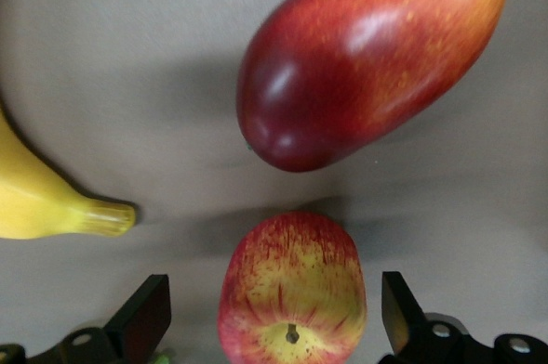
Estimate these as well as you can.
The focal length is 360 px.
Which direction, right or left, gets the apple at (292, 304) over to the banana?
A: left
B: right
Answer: A
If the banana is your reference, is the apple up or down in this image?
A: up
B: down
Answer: B
